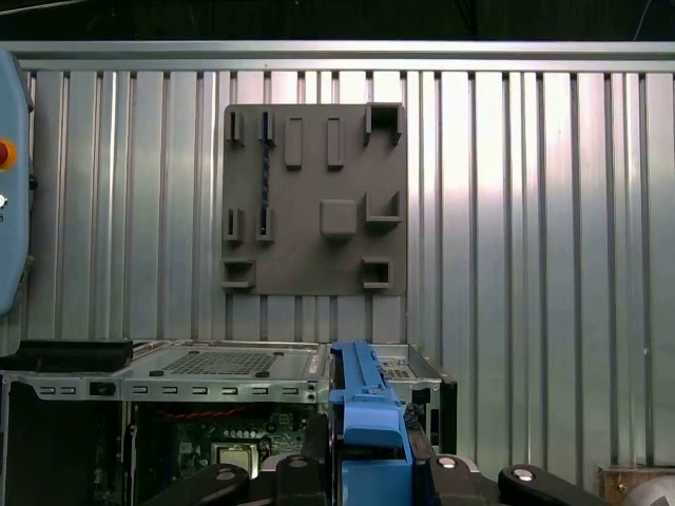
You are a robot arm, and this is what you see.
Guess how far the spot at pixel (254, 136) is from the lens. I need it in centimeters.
46.5 cm
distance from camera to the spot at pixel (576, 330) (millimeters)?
467 mm
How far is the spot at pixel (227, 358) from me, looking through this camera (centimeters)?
37.0 cm
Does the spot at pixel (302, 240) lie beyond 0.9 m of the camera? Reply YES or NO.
NO
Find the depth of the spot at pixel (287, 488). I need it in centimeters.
9.6 cm
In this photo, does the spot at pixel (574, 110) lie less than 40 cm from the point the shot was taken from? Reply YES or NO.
NO
